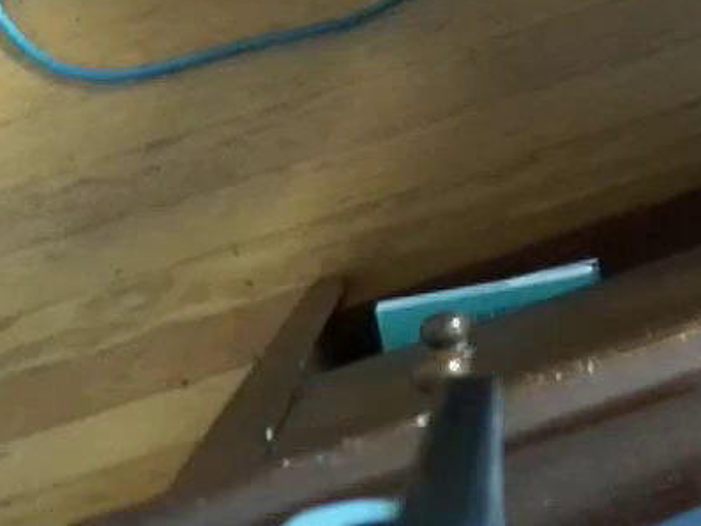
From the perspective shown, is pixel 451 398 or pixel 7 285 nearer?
pixel 451 398

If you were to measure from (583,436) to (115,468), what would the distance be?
2.585 ft

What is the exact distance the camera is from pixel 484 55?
1127 mm

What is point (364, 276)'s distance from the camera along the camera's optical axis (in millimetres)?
1169

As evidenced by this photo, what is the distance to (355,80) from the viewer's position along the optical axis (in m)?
1.14

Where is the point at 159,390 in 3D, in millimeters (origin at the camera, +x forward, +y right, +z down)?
(1203, -164, 114)

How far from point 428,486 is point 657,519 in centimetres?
39.5

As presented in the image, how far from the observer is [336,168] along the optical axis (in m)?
1.16

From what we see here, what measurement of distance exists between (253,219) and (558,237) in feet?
0.88

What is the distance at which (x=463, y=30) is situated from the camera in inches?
44.32

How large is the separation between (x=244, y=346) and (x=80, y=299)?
0.478ft

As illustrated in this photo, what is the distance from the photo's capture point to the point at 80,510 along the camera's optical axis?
1228 millimetres

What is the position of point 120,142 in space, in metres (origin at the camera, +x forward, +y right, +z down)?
(1.171, -0.190, -0.104)

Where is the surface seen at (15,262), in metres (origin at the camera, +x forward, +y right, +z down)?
(1.197, -0.282, 0.000)

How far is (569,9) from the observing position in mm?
1113

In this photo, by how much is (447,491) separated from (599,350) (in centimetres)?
37.0

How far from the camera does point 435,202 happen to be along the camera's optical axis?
3.778 ft

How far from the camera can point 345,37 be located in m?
1.14

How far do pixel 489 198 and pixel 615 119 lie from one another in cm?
13.1
